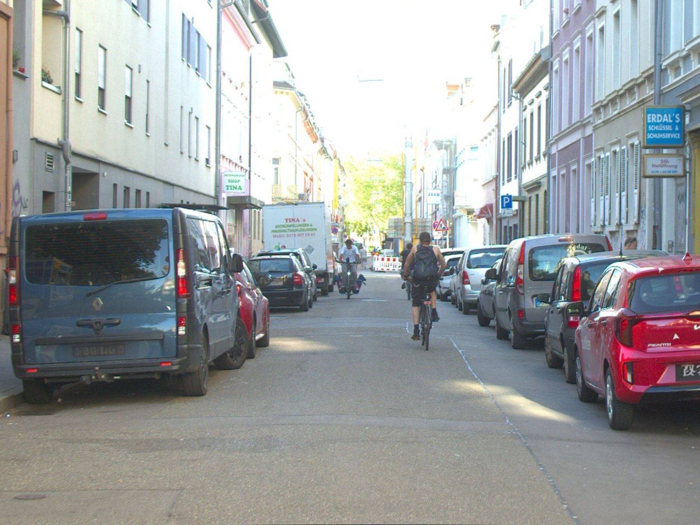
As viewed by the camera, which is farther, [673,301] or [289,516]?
[673,301]

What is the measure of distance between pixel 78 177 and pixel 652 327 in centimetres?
1758

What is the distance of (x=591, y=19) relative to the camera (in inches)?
1761

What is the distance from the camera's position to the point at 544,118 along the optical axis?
192ft

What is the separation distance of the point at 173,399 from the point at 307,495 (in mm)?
6424

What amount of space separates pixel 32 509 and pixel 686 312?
6.41 m

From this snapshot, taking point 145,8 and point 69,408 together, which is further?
point 145,8

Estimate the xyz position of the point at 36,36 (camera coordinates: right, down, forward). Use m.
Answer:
(-5.35, -3.85, 25.68)

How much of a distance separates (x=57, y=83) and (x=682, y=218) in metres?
12.6

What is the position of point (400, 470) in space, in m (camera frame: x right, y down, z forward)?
(0.34, 1.40, 10.17)

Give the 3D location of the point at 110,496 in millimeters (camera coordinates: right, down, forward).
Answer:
(-1431, 1389, 8957)

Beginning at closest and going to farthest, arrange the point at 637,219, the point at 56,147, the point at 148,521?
the point at 148,521, the point at 56,147, the point at 637,219

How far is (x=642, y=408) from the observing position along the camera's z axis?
13.0m

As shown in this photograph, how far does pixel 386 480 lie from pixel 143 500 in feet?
5.38

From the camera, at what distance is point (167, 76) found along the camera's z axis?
3993cm

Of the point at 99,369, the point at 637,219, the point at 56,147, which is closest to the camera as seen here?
the point at 99,369

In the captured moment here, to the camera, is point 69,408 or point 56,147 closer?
point 69,408

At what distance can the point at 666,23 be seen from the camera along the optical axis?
105ft

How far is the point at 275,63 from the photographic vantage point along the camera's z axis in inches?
3043

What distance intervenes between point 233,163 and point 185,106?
45.3 feet

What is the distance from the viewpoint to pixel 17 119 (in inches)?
941

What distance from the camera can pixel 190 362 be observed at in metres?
14.7

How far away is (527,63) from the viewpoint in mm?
65252
